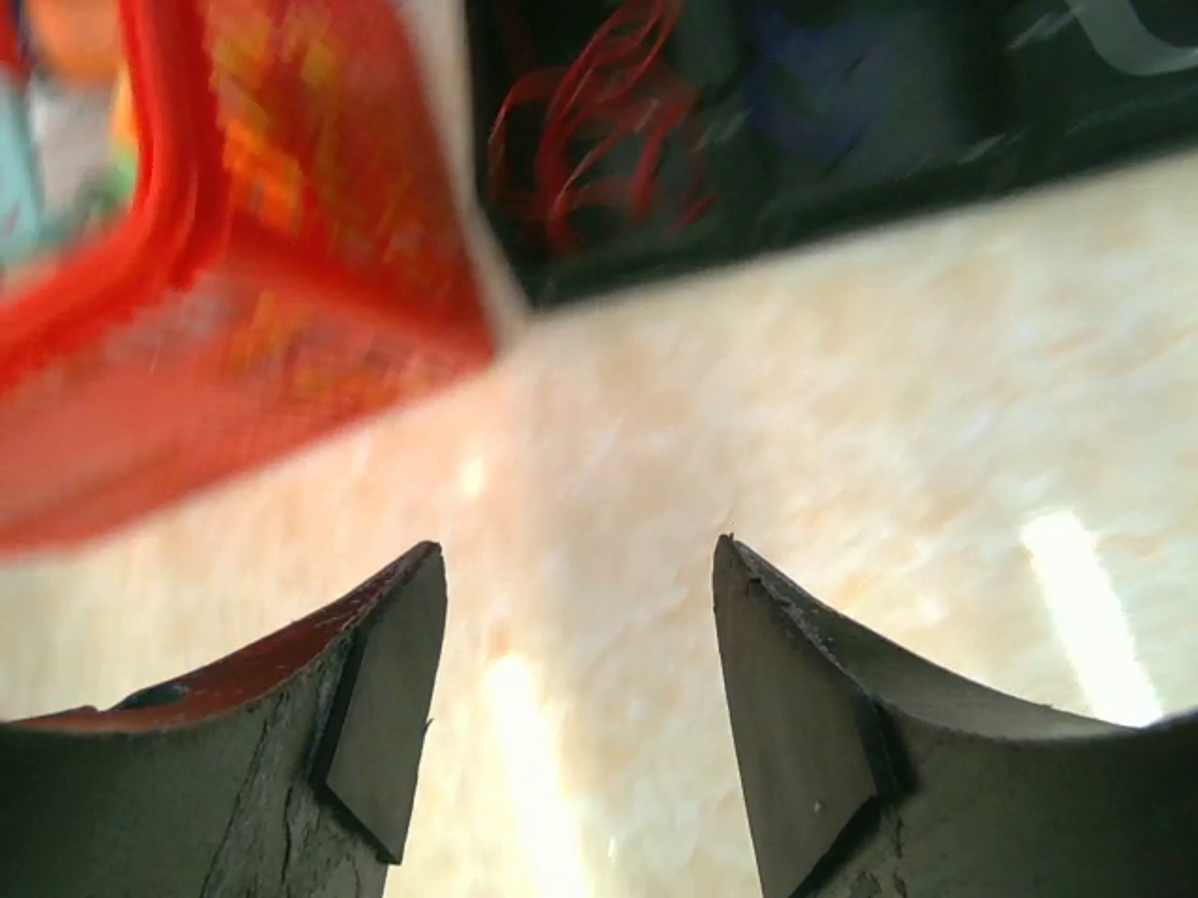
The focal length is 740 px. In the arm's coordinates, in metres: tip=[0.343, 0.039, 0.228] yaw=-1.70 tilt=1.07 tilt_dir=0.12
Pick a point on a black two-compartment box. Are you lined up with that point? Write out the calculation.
Black two-compartment box: pixel (847, 113)
Where the gripper would land if it went straight down: (774, 561)
Gap right in the picture ≈ 0.044 m
Gap up in the picture ≈ 0.215 m
Picture right, in the arm's axes = (cos(yaw), sin(yaw)) = (cos(-1.70), sin(-1.70)) = (-0.129, -0.992)
Picture up, in the arm's axes = (-sin(yaw), cos(yaw)) = (0.992, -0.129)
Move = gap right × picture right + gap up × picture up = 0.044 × (-0.129, -0.992) + 0.215 × (0.992, -0.129) = (0.208, -0.071) m
New position = tip + move = (0.343, 0.039) + (0.208, -0.071) = (0.551, -0.032) m
Distance to move = √(0.208² + (-0.071)²) = 0.220 m
Lined up (within 0.02 m)? 0.220 ≥ 0.02, so no
